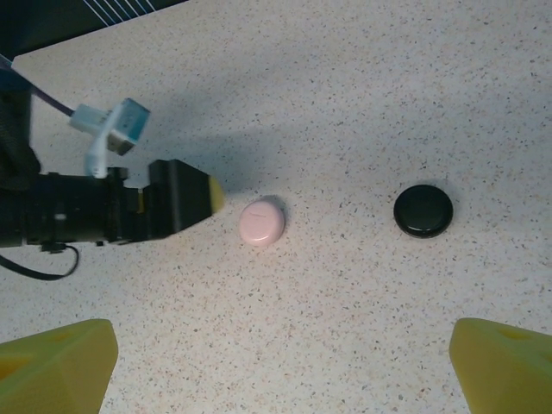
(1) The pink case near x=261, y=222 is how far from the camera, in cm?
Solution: 34.7
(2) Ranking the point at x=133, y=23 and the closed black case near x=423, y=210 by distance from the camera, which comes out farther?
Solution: point at x=133, y=23
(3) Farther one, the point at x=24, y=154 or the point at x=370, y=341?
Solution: point at x=370, y=341
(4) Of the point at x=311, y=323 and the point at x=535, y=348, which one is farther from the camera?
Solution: point at x=311, y=323
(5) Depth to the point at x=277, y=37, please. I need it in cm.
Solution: 45.5
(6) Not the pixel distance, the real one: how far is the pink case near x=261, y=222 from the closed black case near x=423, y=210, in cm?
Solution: 15.3
